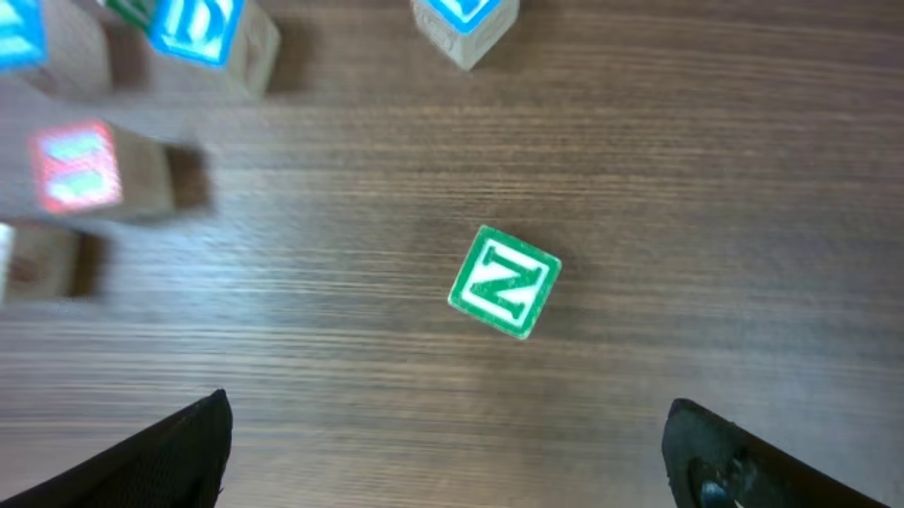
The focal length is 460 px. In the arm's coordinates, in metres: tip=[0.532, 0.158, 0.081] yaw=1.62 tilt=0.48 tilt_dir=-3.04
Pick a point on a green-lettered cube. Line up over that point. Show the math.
Green-lettered cube: pixel (510, 273)
Spot straight below the gripper: (453, 350)
Error right in the picture ~ 0.019 m
Error up in the picture ~ 0.031 m
Picture right, in the arm's axes = (cos(yaw), sin(yaw)) = (cos(1.62), sin(1.62)) = (-0.049, 0.999)
Picture up, in the arm's axes = (-sin(yaw), cos(yaw)) = (-0.999, -0.049)
Move = error right * picture right + error up * picture up = 0.019 * (-0.049, 0.999) + 0.031 * (-0.999, -0.049) = (-0.032, 0.017) m
New position = tip + move = (0.532, 0.158) + (-0.032, 0.017) = (0.500, 0.175) m
Length of the move = sqrt((-0.032)**2 + 0.017**2) = 0.036 m
Lined up to begin with (within 0.02 m)? 0.036 >= 0.02, so no
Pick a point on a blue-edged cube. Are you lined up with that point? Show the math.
Blue-edged cube: pixel (218, 34)
Spot straight below the gripper: (453, 350)
Error right in the picture ~ -0.083 m
Error up in the picture ~ 0.114 m
Picture right, in the arm's axes = (cos(yaw), sin(yaw)) = (cos(1.62), sin(1.62)) = (-0.049, 0.999)
Picture up, in the arm's axes = (-sin(yaw), cos(yaw)) = (-0.999, -0.049)
Move = error right * picture right + error up * picture up = -0.083 * (-0.049, 0.999) + 0.114 * (-0.999, -0.049) = (-0.110, -0.089) m
New position = tip + move = (0.532, 0.158) + (-0.110, -0.089) = (0.422, 0.069) m
Length of the move = sqrt((-0.110)**2 + (-0.089)**2) = 0.141 m
Lined up (within 0.02 m)? 0.141 >= 0.02, so no
